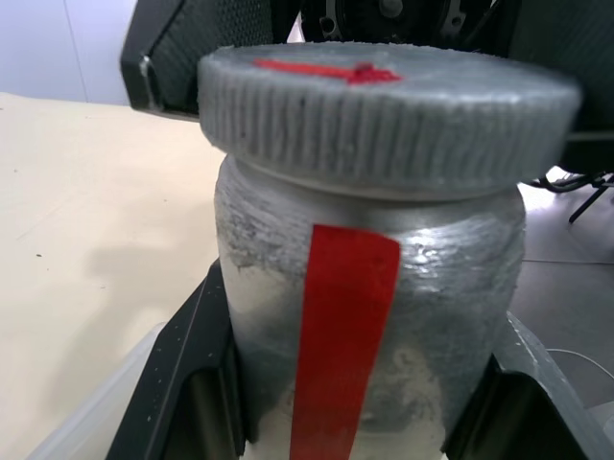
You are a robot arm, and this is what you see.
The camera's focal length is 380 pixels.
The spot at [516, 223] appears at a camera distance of 58mm.
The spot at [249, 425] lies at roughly 69mm from the camera.
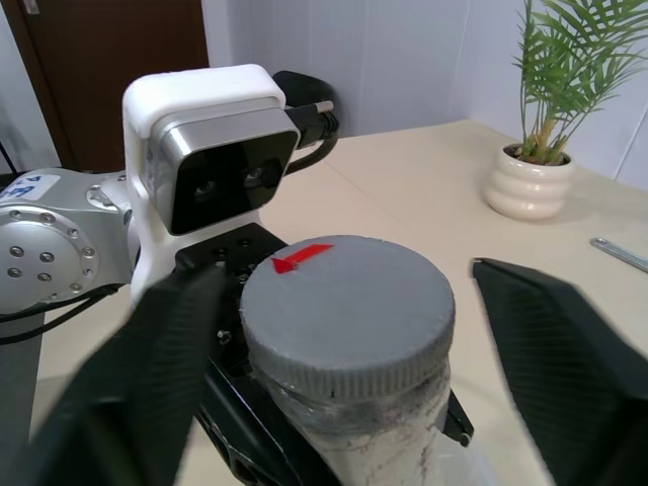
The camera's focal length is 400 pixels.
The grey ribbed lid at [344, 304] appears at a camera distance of 83mm.
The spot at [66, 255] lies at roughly 190mm from the camera.
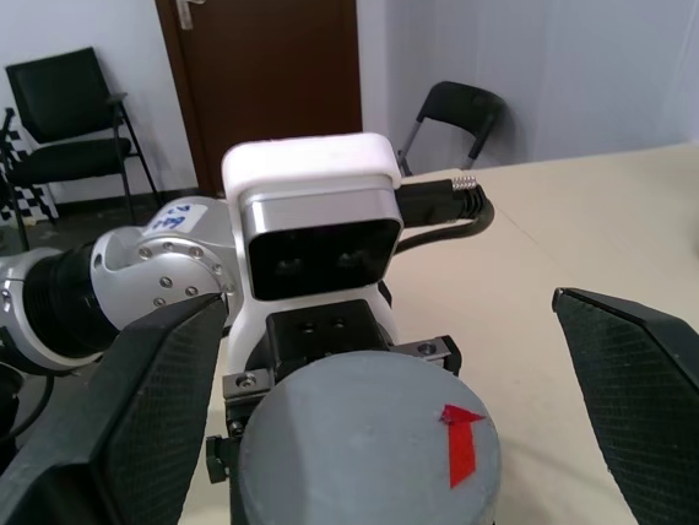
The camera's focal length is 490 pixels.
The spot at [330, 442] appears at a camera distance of 85mm.
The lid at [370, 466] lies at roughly 77mm from the camera.
